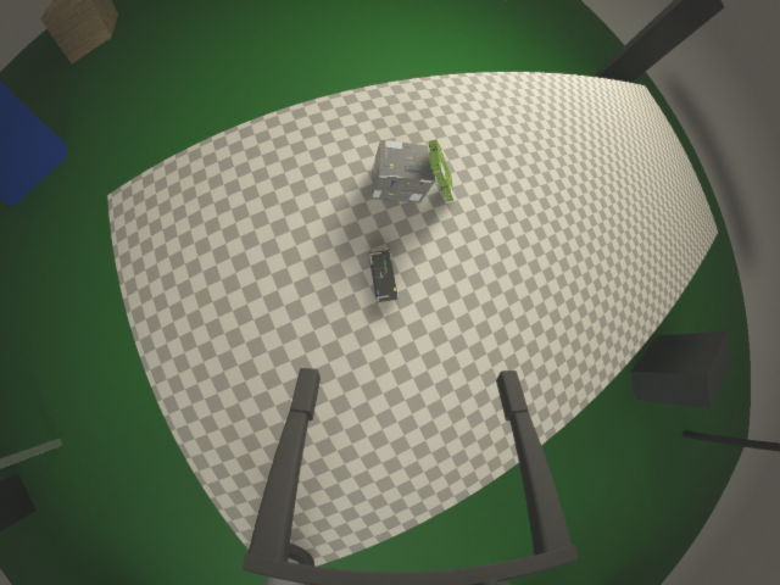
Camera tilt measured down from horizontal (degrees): 76
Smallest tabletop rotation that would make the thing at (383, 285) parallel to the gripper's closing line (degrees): 79
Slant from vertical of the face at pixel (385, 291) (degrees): 90
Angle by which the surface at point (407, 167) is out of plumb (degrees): 90
